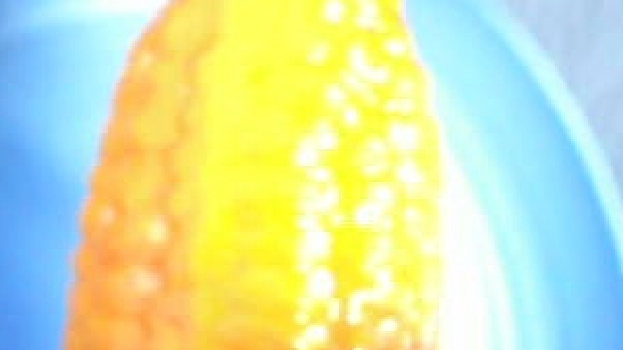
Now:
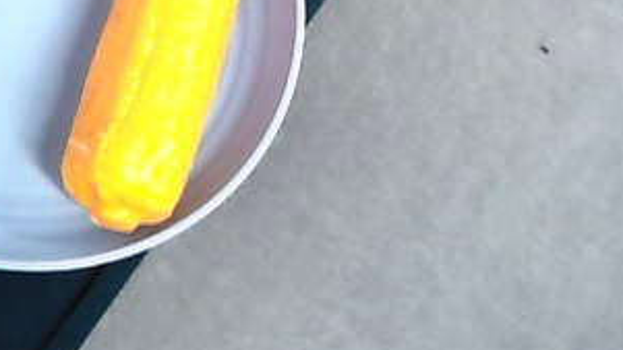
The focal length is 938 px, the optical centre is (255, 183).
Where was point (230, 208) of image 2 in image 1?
hidden
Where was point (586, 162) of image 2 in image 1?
[615, 109]
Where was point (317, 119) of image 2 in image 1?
hidden
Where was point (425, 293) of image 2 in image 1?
hidden
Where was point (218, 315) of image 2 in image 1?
out of view
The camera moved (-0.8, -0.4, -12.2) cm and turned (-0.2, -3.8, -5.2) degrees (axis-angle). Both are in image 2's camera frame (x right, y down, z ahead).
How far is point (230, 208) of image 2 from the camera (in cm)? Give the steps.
Same point in image 1: hidden, so can't triangulate
Depth ~ 37.6 cm
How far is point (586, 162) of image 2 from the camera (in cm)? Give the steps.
Same point in image 1: (615, 109)
Lens distortion: small
Without the rotation = (615, 109) rotated by (0.2, 3.8, 5.2) degrees = (694, 140)
Parallax in x = 694 - 586 = 108 px
Pixels from centre = 694 - 255 = 439 px
Depth = (focal length * move right - pixels from centre * move ahead) / parallax = (938 * (-0.8) - 439 * (-12.2)) / 108 = (-750.4 - (-5355.8)) / 108 = 4605.4 / 108 = 42.6 cm
